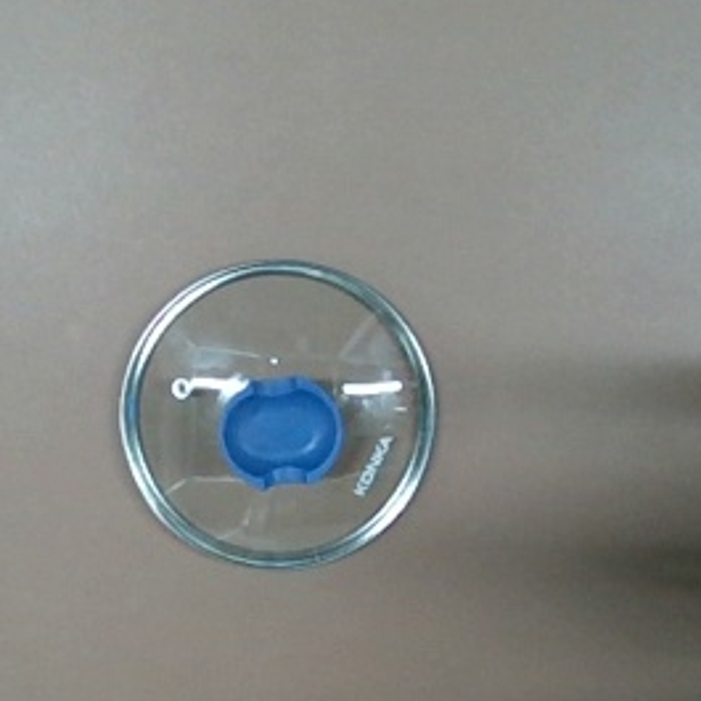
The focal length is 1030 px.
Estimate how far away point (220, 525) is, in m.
0.59
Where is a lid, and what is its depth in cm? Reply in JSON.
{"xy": [276, 403], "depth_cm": 51.9}
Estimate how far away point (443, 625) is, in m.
0.60
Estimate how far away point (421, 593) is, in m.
0.59
